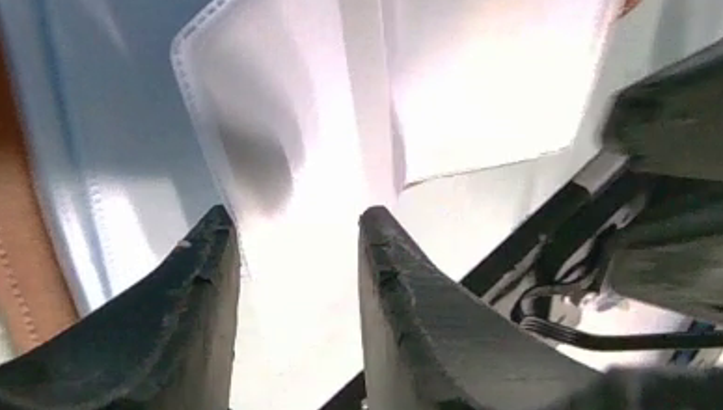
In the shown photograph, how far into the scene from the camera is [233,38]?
0.449 feet

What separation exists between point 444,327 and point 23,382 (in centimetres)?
4.3

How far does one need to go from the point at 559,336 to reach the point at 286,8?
29.1cm

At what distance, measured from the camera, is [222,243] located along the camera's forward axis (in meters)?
0.122

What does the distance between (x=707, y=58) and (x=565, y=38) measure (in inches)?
2.84

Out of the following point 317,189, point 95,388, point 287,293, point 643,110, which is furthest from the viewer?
point 287,293

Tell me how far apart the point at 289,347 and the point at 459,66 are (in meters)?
0.105

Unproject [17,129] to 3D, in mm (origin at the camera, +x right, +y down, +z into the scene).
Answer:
(-56, -12, 125)

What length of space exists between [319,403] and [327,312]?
50 mm

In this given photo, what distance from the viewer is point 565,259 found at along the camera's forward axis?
355 millimetres

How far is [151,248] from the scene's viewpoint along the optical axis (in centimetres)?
16.1

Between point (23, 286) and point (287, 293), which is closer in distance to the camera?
point (23, 286)

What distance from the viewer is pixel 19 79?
0.394ft

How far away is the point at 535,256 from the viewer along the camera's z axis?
34.3cm

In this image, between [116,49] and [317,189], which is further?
[317,189]

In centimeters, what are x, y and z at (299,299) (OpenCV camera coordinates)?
(-1.8, 2.6, 23.0)

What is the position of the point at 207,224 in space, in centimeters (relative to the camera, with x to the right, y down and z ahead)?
(-2.5, 0.3, 12.9)

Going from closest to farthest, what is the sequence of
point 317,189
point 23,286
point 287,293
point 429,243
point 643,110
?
point 643,110 → point 23,286 → point 317,189 → point 287,293 → point 429,243

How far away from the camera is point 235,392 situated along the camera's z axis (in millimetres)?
235

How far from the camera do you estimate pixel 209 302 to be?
9.8cm

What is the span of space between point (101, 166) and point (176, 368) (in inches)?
2.91

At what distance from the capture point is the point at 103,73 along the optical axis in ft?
0.424

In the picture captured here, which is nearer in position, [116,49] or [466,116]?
[116,49]
